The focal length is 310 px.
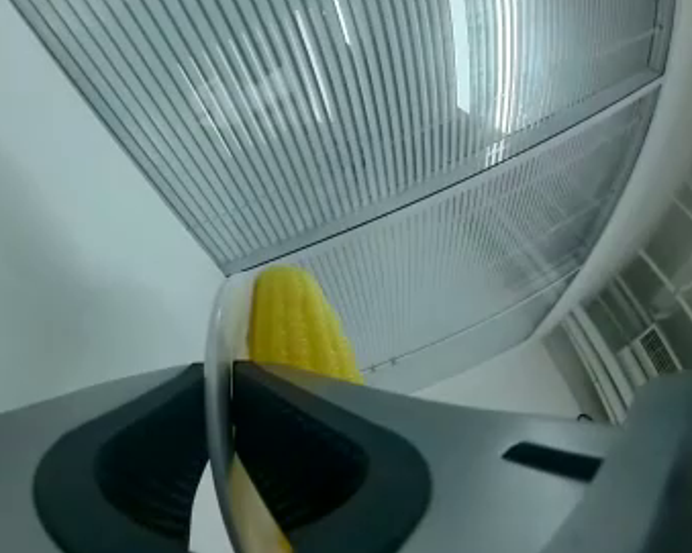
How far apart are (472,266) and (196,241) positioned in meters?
0.917

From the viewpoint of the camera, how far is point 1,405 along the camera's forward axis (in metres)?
0.113

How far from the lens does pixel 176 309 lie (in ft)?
1.358

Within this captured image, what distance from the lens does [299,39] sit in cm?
36.6

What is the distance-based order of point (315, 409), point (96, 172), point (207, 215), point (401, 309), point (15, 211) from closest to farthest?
point (315, 409) → point (15, 211) → point (96, 172) → point (207, 215) → point (401, 309)

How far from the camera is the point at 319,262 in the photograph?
2.558 ft

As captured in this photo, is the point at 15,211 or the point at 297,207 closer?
the point at 15,211

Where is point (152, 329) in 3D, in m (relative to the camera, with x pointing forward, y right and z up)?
(0.333, -0.233, -0.076)

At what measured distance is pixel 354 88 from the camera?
0.464 metres

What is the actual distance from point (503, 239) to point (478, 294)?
35.2 centimetres

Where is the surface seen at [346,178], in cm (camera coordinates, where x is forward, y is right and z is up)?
(61.4, 0.6, 19.4)

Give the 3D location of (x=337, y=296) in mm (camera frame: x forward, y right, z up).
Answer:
(945, -23, -61)

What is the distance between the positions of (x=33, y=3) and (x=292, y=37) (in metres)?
0.366

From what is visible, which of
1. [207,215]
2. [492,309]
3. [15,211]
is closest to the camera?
[15,211]

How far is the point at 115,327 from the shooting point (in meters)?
0.262

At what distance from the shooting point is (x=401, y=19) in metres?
0.402

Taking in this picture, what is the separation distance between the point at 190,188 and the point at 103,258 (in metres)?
0.260

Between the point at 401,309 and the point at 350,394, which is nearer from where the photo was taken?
the point at 350,394

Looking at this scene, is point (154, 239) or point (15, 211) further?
point (154, 239)

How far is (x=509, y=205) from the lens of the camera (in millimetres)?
920

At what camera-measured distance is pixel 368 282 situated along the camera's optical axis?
3.085 ft

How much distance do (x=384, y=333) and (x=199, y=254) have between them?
2.916 feet

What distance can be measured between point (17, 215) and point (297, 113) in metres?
0.428
